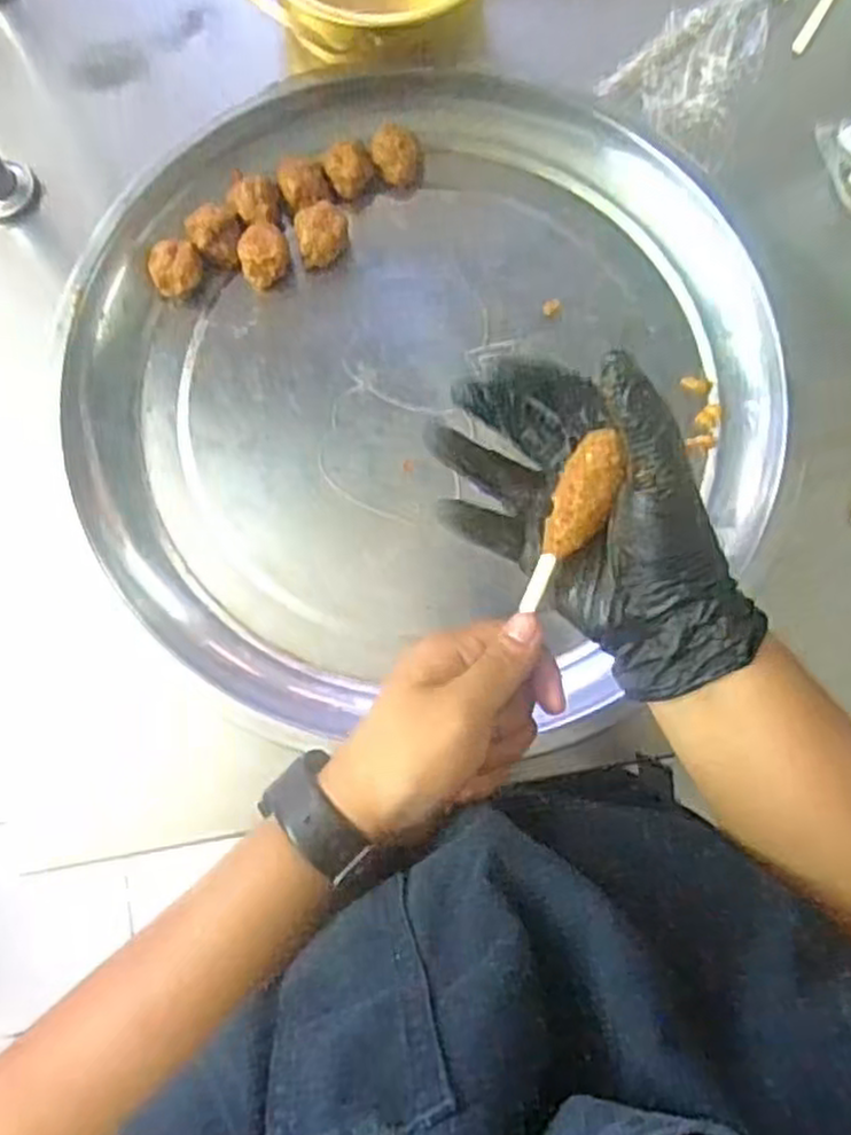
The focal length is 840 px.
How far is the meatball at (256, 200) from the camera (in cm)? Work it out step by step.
Edges: (226, 200), (280, 200)
Real size ≈ 3.8 cm
Size in the image = 280 - 226 = 54 px
Distance = focal length × real size / size in the image = 840 × 3.8 / 54 = 59.1 cm
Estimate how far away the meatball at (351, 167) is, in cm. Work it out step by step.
Edges: (336, 143), (362, 197)
Real size ≈ 4.3 cm
Size in the image = √((362 - 336)² + (197 - 143)²) = 60 px
Distance = focal length × real size / size in the image = 840 × 4.3 / 60 = 60.2 cm
